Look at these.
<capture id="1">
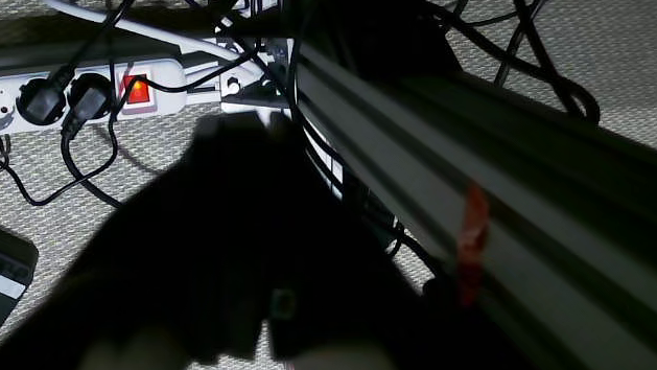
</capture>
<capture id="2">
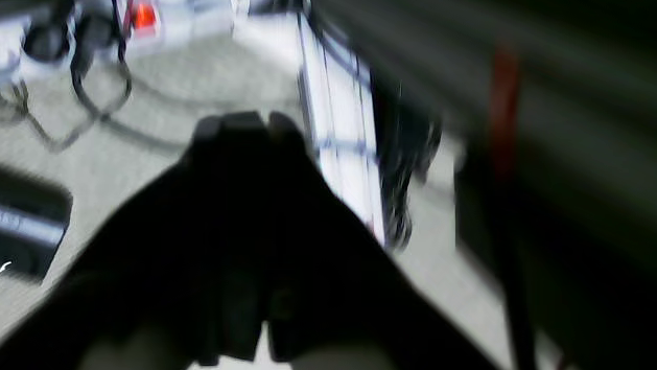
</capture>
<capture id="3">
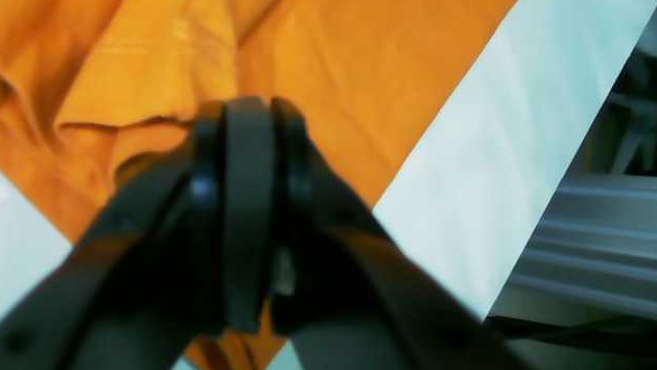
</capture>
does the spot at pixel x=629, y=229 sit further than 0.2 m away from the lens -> Yes.
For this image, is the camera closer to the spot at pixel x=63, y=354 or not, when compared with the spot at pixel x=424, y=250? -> Yes.
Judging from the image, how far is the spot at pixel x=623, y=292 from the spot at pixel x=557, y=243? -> 0.040 m.
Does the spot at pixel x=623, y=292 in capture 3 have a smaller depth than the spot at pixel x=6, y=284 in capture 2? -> Yes.
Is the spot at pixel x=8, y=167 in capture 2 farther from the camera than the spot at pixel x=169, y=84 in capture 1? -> Yes.
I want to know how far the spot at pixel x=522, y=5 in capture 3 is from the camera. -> 0.306 m.
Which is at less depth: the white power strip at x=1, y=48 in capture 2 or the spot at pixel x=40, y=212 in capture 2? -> The white power strip at x=1, y=48 in capture 2.
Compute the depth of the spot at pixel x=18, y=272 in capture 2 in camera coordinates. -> 0.574 m.
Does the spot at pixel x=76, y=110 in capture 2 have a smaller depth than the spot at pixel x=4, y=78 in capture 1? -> No.
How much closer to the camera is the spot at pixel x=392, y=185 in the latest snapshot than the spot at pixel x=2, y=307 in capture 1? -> 0.312 m.
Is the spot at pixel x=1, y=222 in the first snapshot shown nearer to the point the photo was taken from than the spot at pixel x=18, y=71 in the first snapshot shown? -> No.
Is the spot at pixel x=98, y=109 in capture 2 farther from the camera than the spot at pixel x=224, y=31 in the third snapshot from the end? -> Yes.
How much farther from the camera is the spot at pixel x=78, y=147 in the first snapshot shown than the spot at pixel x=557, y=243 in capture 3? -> 0.206 m.
